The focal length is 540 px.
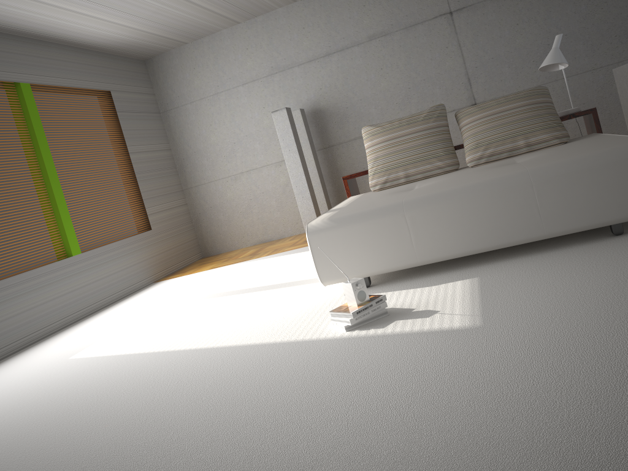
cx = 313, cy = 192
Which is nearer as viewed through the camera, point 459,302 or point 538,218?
point 459,302

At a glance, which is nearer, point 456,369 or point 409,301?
point 456,369

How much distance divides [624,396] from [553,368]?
0.29 metres

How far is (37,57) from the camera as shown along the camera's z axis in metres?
6.10

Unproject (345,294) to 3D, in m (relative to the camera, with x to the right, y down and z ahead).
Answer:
(0.17, 0.56, 2.96)

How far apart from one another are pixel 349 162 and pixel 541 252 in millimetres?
4423

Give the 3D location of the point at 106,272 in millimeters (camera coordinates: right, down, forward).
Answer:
(-2401, 931, 6269)

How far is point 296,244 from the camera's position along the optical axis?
22.5ft

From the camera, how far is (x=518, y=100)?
4517mm

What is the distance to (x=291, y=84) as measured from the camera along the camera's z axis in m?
7.65

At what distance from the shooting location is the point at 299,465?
1.68 metres

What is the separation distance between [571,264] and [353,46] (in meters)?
5.10

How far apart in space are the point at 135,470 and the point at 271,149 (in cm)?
612

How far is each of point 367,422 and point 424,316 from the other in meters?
0.99

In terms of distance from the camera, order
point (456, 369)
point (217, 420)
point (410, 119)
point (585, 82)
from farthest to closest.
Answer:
point (585, 82), point (410, 119), point (217, 420), point (456, 369)

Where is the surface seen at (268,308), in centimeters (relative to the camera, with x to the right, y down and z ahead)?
(-33, 83, 387)

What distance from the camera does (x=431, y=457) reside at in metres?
1.53

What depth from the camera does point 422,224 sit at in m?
3.41

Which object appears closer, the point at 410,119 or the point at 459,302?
the point at 459,302

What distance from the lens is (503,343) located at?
215 cm

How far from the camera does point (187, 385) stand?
2715 mm

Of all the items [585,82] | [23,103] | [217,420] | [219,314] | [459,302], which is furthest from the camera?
[585,82]

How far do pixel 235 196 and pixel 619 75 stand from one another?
5.15 m
